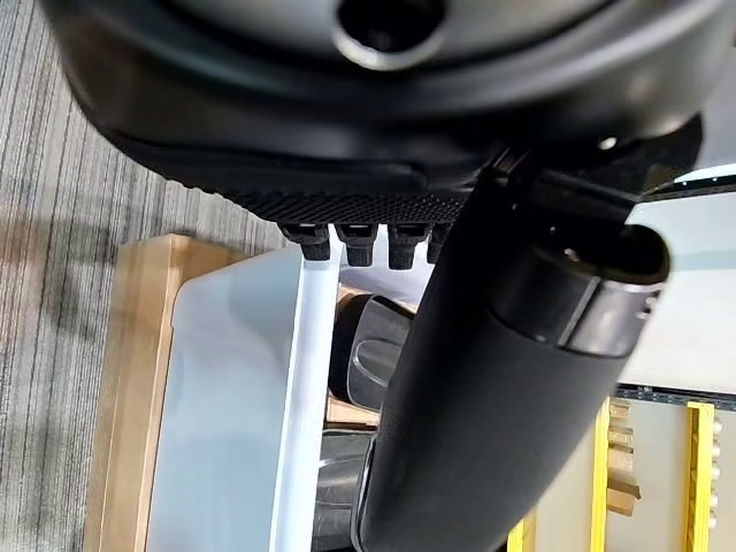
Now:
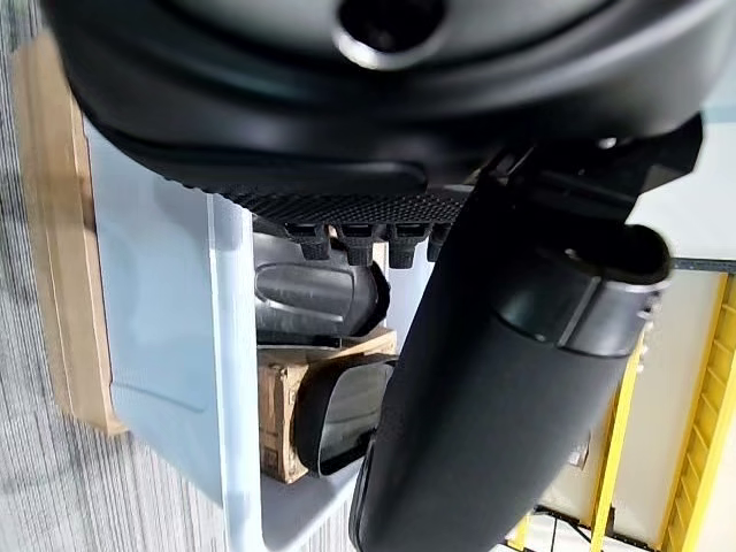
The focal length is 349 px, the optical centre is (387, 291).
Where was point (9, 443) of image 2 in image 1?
out of view
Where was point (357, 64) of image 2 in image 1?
moved
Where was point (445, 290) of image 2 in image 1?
on the gripper
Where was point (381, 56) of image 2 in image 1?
moved
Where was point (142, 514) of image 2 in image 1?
out of view
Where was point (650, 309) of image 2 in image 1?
on the gripper
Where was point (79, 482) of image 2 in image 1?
out of view
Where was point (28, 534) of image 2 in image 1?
out of view
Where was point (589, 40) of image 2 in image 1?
on the gripper
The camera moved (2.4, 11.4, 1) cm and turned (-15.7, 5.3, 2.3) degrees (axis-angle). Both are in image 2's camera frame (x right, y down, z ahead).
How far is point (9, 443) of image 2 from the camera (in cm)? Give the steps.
Same point in image 1: out of view, so can't triangulate
Depth ≈ 50.5 cm
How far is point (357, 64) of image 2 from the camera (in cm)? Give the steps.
Same point in image 1: it moved, so can't triangulate
Depth ≈ 5.1 cm
